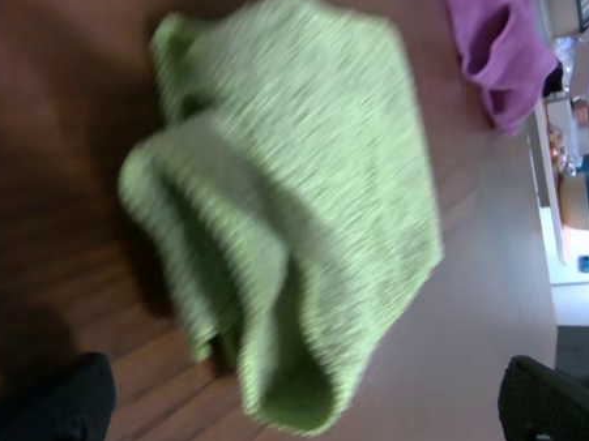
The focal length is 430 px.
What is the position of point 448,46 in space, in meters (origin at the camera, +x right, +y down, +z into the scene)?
(0.153, -0.173, 0.417)

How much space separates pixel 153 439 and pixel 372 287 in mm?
87

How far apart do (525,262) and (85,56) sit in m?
0.698

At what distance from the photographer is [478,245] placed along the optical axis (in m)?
0.422

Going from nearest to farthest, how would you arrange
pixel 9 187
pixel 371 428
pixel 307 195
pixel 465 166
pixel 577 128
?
pixel 9 187 < pixel 307 195 < pixel 371 428 < pixel 465 166 < pixel 577 128

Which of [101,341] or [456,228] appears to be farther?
[456,228]

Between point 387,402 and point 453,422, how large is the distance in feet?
0.385

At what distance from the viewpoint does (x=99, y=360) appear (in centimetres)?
9.1

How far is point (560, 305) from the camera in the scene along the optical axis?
339.7 cm

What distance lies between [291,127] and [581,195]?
4.346ft

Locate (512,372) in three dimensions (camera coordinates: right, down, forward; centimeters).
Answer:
(4.7, 3.3, 8.9)

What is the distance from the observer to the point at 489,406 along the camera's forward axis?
39.4 cm

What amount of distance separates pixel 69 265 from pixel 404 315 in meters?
0.202

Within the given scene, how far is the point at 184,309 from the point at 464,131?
1.295 feet

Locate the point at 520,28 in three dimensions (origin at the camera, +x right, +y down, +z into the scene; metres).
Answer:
(0.238, -0.203, 0.440)

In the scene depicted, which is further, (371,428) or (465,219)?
(465,219)

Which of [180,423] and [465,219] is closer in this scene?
[180,423]

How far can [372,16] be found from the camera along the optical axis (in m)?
0.270

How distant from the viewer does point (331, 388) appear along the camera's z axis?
11.8 centimetres

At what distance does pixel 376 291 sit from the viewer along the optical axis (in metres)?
0.162

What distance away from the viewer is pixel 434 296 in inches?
11.96

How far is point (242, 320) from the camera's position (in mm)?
113

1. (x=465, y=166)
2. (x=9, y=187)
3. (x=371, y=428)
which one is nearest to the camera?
(x=9, y=187)
